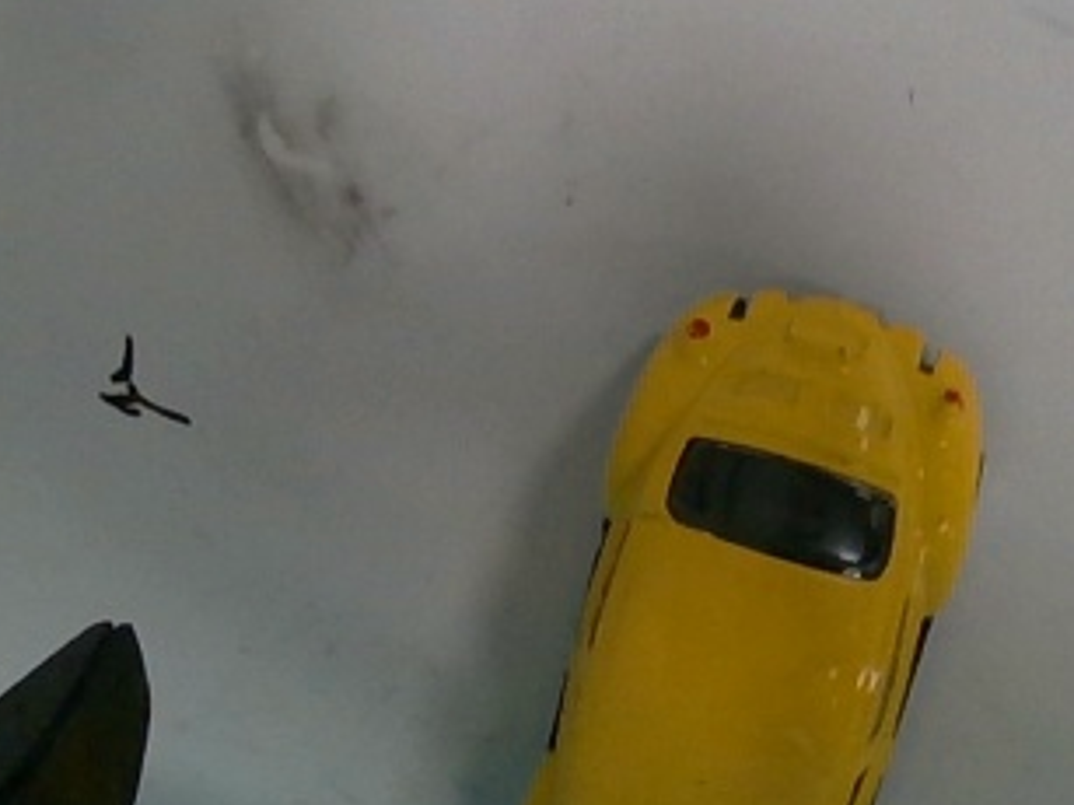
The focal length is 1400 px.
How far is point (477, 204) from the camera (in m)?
0.201
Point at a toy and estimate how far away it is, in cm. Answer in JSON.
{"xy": [795, 449], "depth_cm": 16.8}
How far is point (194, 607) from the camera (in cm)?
22.0
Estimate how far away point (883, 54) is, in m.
0.188
